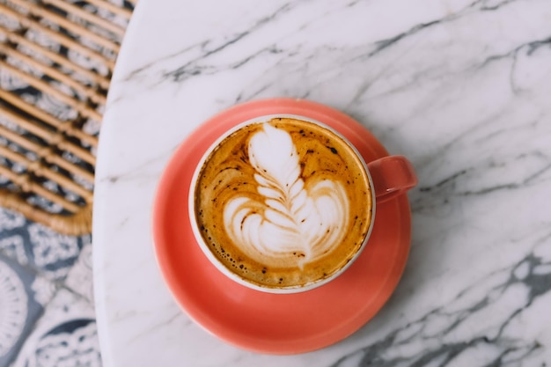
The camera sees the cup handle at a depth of 0.438 metres.
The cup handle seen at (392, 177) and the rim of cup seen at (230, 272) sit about 0.100 metres from each other.
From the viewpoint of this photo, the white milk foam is 0.436 metres away.
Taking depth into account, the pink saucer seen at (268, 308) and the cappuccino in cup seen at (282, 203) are 0.065 metres apart.
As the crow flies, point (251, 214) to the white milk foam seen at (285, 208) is 0.019 metres.
